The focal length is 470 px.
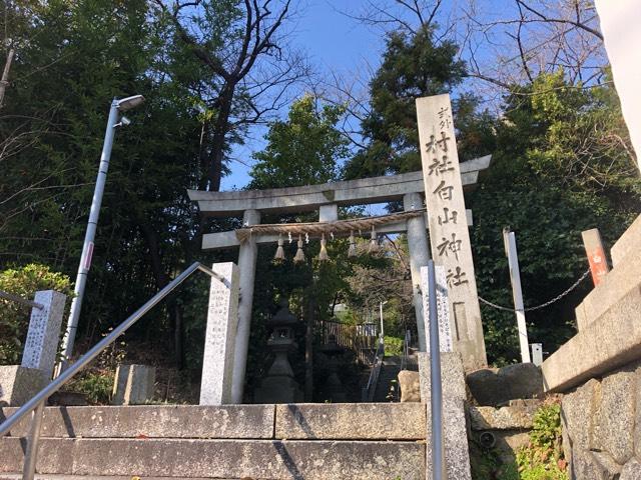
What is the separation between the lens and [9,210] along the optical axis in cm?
920

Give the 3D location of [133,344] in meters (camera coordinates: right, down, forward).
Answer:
(-4.33, 2.43, 10.98)

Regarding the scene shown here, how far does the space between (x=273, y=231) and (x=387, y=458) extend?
5.70 meters

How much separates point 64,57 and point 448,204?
27.6ft

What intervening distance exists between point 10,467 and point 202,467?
169 centimetres

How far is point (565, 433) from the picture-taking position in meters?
3.12

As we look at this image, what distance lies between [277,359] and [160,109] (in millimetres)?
6585

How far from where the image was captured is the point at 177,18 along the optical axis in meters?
13.3

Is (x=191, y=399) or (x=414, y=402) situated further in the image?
(x=191, y=399)

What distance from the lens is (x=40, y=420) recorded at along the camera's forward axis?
2.43 metres

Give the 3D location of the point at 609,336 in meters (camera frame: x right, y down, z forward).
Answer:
(1.26, 0.42, 2.06)

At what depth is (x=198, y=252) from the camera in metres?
11.2

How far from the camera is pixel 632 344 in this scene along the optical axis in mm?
1839

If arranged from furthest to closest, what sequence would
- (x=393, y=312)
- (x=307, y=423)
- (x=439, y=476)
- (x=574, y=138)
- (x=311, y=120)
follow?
(x=393, y=312) → (x=311, y=120) → (x=574, y=138) → (x=307, y=423) → (x=439, y=476)

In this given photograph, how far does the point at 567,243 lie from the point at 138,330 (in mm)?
9663

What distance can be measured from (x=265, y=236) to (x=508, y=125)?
25.1ft

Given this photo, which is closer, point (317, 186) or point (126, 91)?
point (317, 186)

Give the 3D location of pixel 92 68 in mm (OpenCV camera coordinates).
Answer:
(-5006, -3773, 10406)

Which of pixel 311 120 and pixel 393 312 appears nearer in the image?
pixel 311 120

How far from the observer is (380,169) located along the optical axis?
12.9 m

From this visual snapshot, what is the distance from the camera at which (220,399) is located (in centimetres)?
433

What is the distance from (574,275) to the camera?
29.9 ft

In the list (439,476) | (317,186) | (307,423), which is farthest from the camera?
(317,186)
